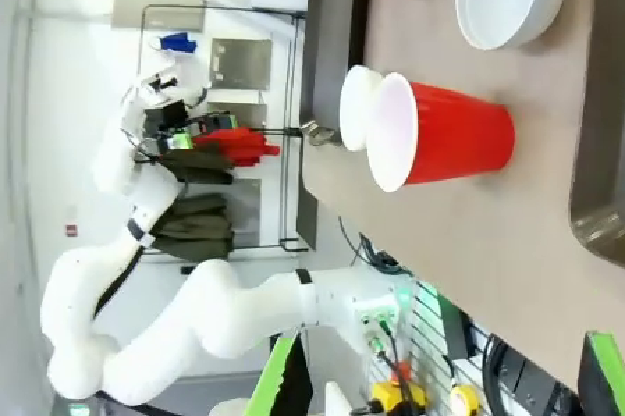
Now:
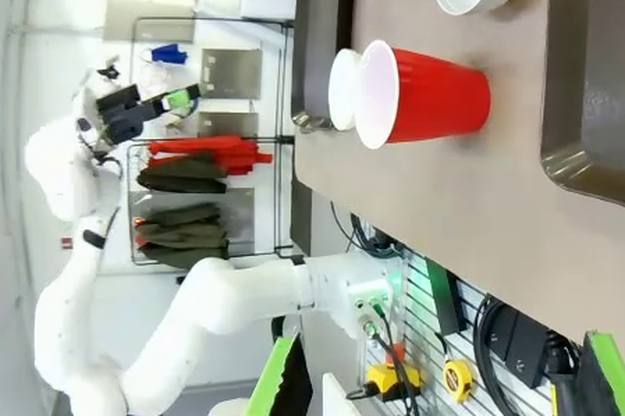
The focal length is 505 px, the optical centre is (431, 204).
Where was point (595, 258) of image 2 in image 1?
[621, 325]
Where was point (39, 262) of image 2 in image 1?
[43, 249]
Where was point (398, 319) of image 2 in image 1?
[405, 336]
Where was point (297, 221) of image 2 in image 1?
[303, 215]
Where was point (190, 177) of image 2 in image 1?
[197, 167]
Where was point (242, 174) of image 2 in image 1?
[249, 165]
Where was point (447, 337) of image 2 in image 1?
[455, 361]
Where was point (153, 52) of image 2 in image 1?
[162, 40]
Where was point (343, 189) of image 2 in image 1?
[352, 210]
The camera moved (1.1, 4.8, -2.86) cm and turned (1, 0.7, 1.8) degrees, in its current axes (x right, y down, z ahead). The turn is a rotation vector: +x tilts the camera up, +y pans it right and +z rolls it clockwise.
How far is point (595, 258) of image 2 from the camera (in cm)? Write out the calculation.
Same point in image 1: (621, 325)
Lens distortion: too large to triangulate
Estimated depth ~ 36.5 cm
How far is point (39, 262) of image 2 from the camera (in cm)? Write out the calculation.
Same point in image 1: (43, 249)
Lens distortion: too large to triangulate
Estimated depth ~ 354.3 cm
